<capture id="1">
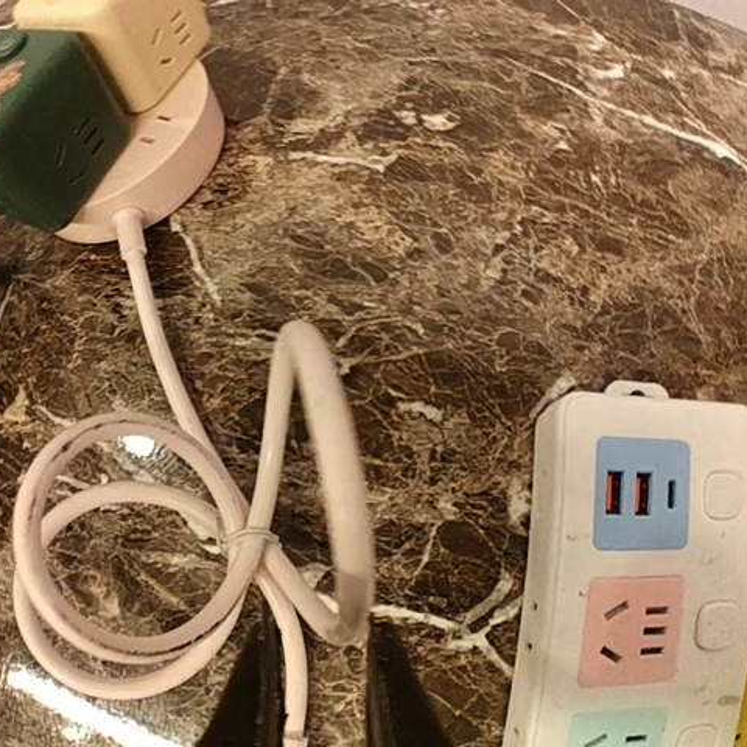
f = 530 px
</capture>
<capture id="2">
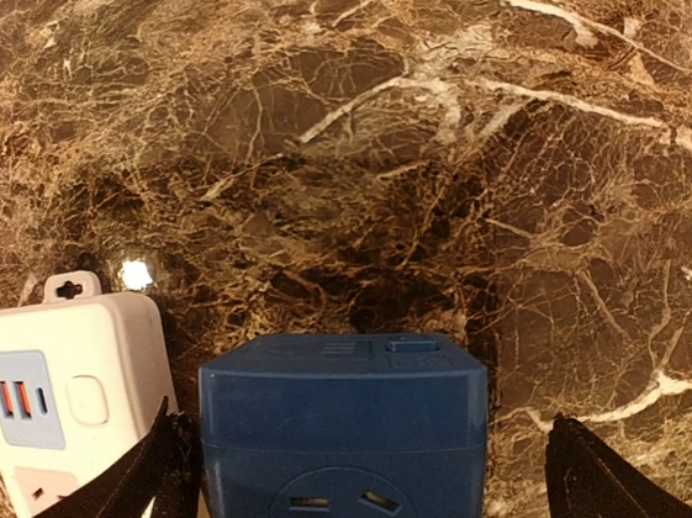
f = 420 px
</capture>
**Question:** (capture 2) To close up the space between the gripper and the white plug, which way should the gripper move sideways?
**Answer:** left

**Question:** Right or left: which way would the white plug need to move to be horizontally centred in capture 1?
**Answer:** left

